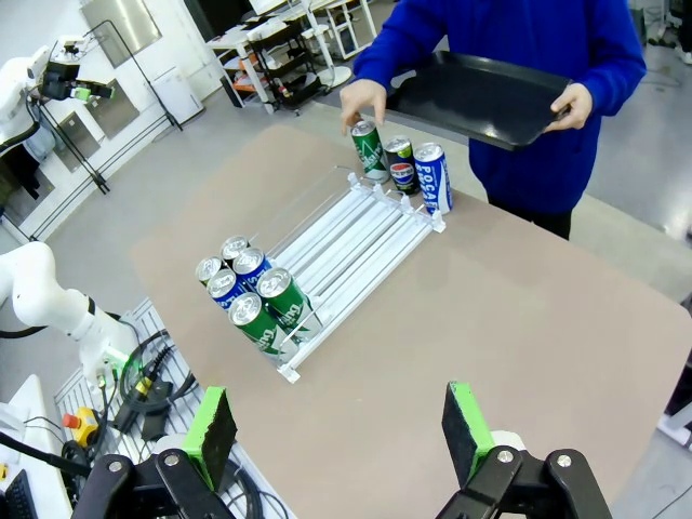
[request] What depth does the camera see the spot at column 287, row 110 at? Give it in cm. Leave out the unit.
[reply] 312.0
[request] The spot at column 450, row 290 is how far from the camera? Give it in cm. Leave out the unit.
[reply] 60.7
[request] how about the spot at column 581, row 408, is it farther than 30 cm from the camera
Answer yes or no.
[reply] Yes.
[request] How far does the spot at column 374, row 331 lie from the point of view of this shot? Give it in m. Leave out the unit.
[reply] 0.608
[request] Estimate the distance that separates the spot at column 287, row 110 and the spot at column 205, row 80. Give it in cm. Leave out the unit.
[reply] 161.0
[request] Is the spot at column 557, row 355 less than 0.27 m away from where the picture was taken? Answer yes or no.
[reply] No.
